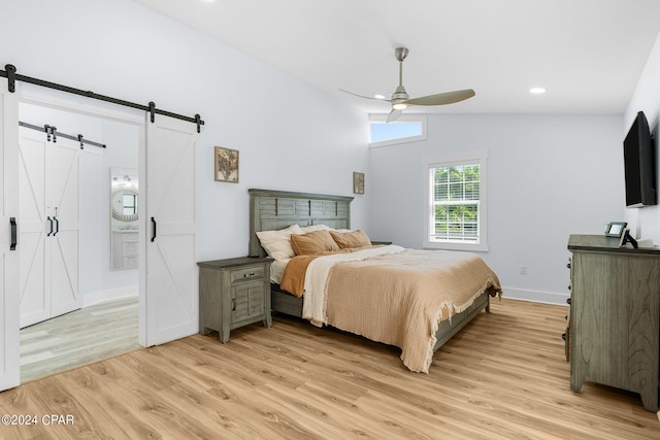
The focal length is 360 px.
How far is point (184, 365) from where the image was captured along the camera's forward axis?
9.36ft

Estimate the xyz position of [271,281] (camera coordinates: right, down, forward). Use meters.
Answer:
(-0.65, 0.70, 4.00)

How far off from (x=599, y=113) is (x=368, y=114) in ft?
11.3

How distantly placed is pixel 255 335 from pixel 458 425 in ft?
7.02

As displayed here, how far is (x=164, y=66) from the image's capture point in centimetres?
337

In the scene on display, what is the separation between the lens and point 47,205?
4078 millimetres

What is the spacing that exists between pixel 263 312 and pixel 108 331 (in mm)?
1590

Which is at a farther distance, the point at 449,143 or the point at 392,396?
the point at 449,143

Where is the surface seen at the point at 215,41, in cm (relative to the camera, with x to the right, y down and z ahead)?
(-123, -191, 381)

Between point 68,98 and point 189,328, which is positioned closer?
point 68,98

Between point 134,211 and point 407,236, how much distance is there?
432cm

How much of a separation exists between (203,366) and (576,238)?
3.28 metres

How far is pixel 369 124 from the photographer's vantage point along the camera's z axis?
6.59 meters

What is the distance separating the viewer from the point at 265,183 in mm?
4461

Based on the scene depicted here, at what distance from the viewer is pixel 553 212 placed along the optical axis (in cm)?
483

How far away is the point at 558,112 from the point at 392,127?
2555mm

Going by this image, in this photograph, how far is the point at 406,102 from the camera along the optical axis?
134 inches

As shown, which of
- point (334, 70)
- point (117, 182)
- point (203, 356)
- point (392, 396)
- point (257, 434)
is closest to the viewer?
point (257, 434)

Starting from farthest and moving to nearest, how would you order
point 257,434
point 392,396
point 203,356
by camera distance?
point 203,356, point 392,396, point 257,434

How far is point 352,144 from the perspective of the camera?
6121 millimetres

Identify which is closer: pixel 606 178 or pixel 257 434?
pixel 257 434

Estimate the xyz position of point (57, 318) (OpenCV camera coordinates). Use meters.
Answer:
(-3.11, 1.13, 4.07)

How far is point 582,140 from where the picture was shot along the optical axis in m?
4.64
